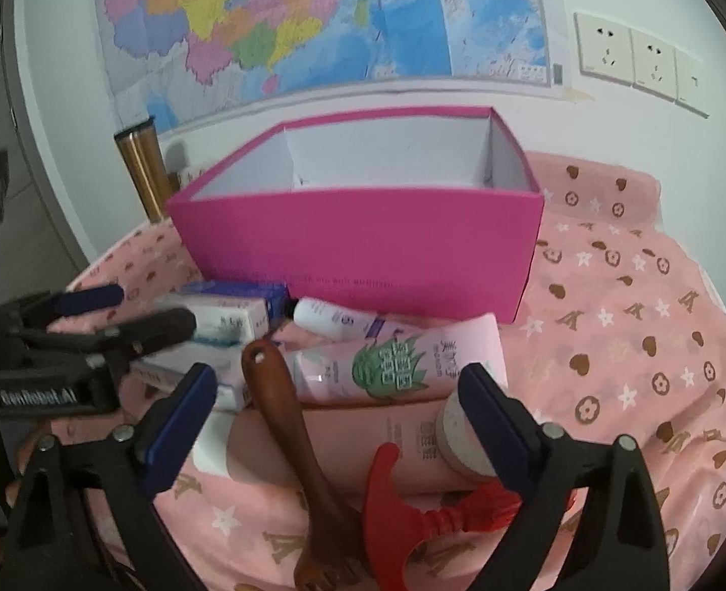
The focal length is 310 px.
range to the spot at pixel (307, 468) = 132 mm.
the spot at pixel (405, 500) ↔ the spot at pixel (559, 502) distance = 110 mm.
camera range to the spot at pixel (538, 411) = 159 mm.
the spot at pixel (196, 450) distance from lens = 138 mm.
